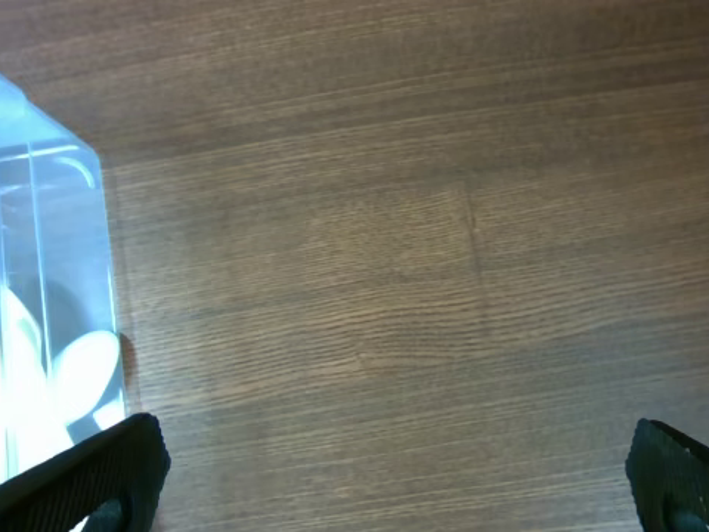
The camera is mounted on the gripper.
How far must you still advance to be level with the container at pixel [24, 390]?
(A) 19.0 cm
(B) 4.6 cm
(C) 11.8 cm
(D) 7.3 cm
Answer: (C)
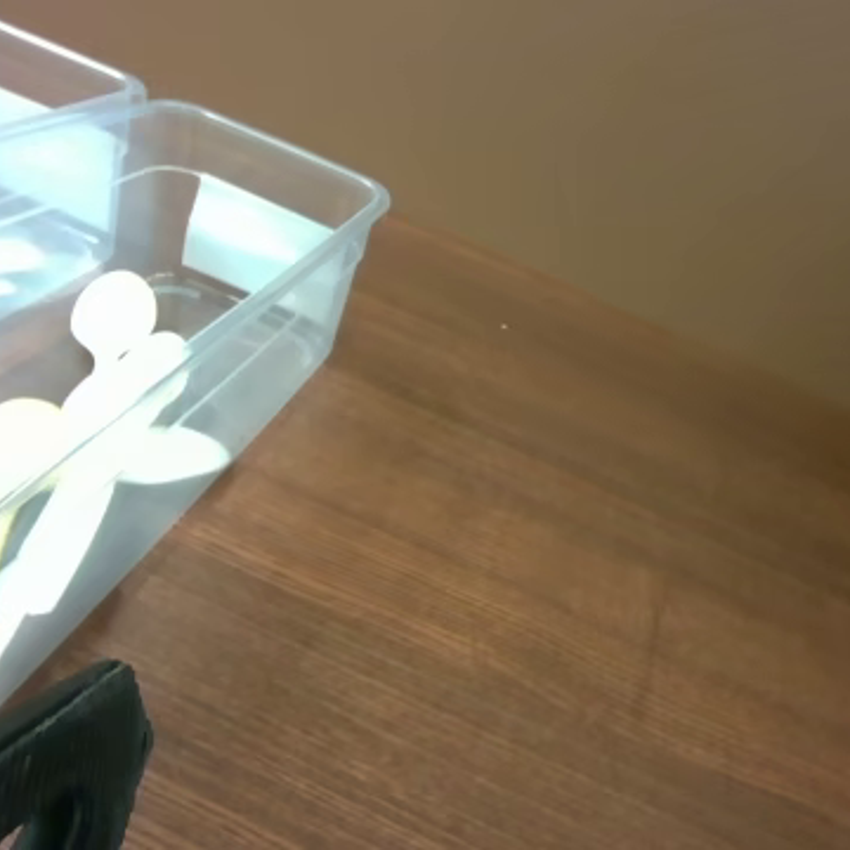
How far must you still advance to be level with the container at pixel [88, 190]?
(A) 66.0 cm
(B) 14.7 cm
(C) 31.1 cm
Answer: (C)
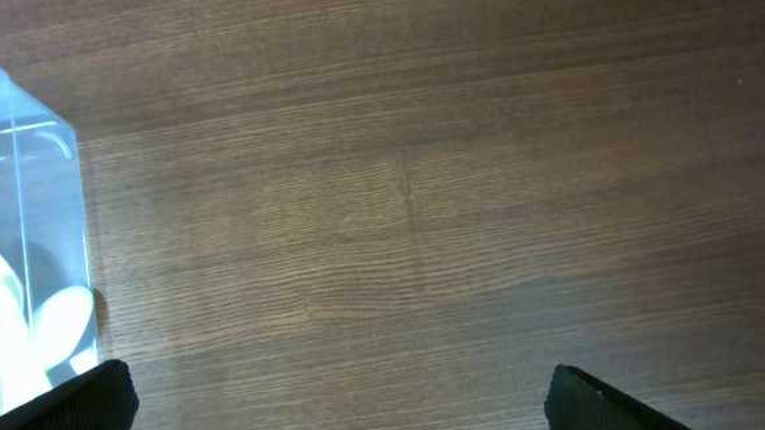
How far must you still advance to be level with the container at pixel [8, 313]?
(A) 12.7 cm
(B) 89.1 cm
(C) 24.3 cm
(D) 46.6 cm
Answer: (A)
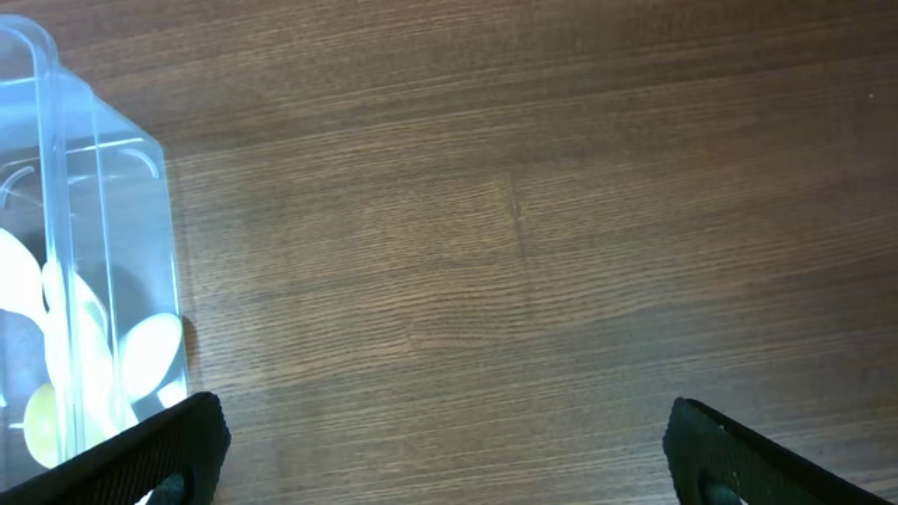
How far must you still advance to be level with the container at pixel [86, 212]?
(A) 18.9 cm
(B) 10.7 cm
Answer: (A)
